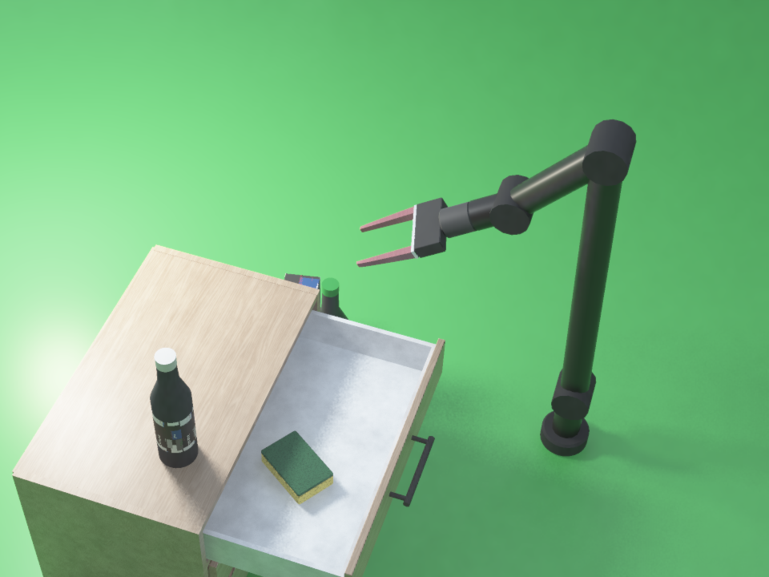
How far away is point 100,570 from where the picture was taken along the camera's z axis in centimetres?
213.6

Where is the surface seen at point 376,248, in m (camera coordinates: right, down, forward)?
(-0.016, -0.084, 2.785)

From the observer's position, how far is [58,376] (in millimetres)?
2535

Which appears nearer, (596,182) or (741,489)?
(596,182)

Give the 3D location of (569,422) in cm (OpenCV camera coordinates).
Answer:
(33.0, 24.0, 240.1)

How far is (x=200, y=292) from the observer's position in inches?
88.84

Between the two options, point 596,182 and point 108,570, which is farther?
point 108,570

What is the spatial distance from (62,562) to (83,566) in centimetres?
3.9

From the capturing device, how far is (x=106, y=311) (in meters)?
2.646

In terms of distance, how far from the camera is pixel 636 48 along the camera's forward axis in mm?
3258

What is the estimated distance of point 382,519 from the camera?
2.070 m

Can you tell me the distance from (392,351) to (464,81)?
107.1cm

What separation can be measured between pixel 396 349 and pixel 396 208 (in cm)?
65.5

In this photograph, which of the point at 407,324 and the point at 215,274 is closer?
the point at 215,274

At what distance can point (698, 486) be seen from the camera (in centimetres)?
242.0

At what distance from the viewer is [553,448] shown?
2.441 metres

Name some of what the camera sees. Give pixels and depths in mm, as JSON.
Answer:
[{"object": "sponge", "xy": [297, 467], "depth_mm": 2114}]

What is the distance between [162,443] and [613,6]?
1901 millimetres
